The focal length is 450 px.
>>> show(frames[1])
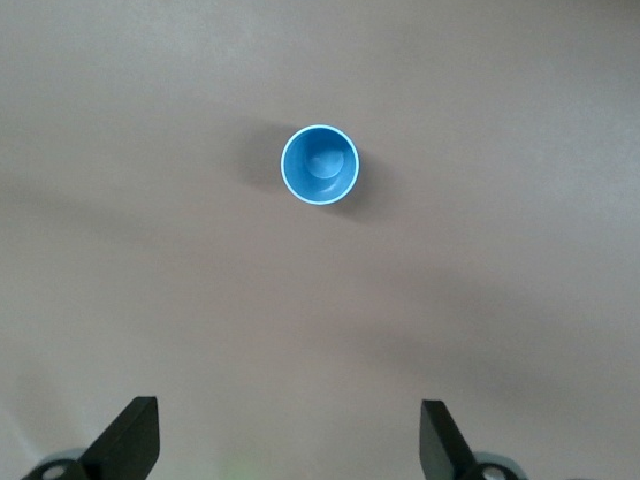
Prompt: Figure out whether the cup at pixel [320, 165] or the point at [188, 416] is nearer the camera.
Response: cup at pixel [320, 165]

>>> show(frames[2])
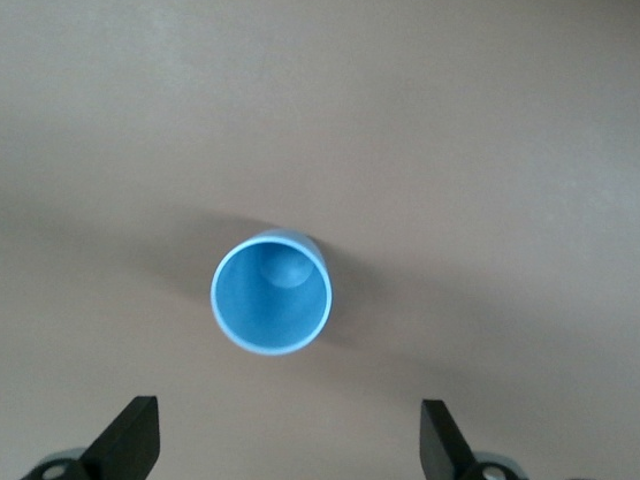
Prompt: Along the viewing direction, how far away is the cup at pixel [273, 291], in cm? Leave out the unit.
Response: 38.9

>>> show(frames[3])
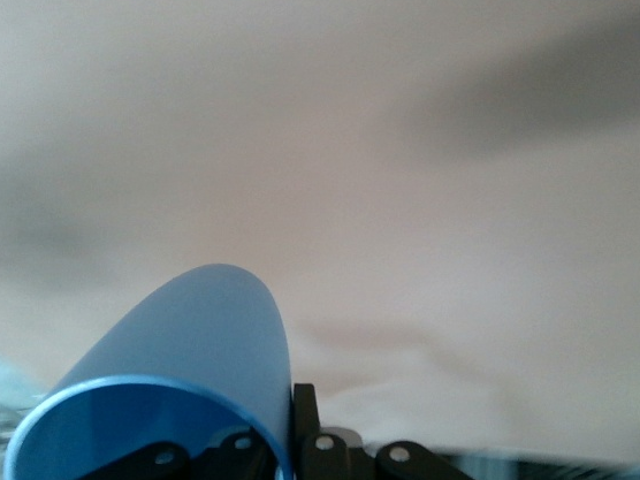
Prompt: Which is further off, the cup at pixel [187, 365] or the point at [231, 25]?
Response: point at [231, 25]

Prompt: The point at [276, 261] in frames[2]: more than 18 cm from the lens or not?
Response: Yep

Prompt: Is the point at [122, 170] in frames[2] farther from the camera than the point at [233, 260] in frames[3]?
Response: Nope

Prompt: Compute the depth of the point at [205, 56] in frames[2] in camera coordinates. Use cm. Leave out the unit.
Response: 35.9

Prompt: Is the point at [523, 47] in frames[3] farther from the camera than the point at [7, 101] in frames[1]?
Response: Nope

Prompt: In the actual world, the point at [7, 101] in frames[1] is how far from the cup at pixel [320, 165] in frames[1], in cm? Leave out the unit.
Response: 39.6

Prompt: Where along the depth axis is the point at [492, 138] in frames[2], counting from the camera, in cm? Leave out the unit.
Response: 36.5

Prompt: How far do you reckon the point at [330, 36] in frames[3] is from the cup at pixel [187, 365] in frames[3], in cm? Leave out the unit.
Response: 31.1

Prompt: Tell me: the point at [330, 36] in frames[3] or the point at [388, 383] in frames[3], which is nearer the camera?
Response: point at [330, 36] in frames[3]

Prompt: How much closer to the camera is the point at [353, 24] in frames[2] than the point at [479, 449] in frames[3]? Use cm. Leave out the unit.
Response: 44.0

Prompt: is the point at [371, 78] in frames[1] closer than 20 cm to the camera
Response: Nope

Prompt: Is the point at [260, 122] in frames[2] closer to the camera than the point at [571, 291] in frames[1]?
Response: Yep

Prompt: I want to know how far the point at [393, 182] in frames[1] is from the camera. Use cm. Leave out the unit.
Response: 55.0

